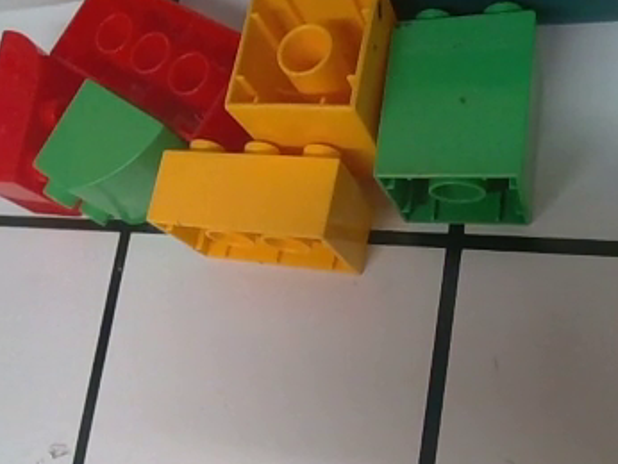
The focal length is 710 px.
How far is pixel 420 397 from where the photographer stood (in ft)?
0.56

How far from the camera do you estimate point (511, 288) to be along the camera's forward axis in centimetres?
17.1

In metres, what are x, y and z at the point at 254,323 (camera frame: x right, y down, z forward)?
(-0.015, 0.025, 0.191)

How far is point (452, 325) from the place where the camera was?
173 millimetres

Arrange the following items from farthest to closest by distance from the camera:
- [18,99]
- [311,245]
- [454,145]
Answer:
[18,99] > [311,245] > [454,145]

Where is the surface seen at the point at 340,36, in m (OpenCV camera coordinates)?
(0.007, -0.045, 0.171)

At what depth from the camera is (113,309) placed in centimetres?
20.9

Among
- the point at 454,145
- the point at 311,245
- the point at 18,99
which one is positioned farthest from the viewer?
the point at 18,99

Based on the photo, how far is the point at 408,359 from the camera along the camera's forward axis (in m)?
0.17

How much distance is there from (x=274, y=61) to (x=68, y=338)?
104 mm

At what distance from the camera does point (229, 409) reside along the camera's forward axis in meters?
0.19

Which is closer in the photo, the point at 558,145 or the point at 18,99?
the point at 558,145

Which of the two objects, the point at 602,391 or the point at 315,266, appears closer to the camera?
the point at 602,391

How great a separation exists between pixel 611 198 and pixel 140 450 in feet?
0.46

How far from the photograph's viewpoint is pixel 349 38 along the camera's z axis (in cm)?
17.1

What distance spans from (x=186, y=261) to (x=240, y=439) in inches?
2.15

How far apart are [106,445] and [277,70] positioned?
113 mm

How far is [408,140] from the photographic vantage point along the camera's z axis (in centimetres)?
15.8

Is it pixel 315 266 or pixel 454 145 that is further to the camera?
pixel 315 266

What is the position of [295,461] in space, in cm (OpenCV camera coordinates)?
(-0.3, 5.9, 17.5)

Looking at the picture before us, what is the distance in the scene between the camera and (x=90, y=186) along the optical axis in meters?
0.19
